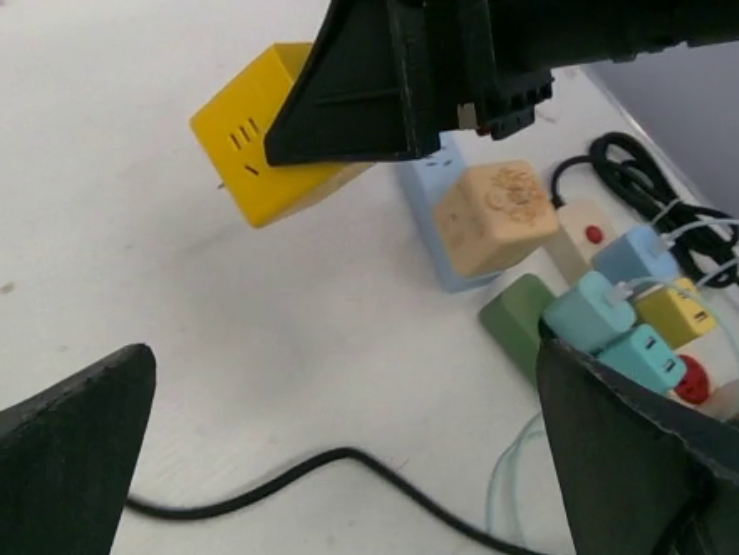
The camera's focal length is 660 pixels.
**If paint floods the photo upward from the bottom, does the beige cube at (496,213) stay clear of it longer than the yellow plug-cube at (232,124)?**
no

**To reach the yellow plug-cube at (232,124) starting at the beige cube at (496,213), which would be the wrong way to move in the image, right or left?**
right

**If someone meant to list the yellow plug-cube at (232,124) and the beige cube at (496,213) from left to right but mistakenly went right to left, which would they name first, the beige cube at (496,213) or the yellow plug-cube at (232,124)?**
the beige cube

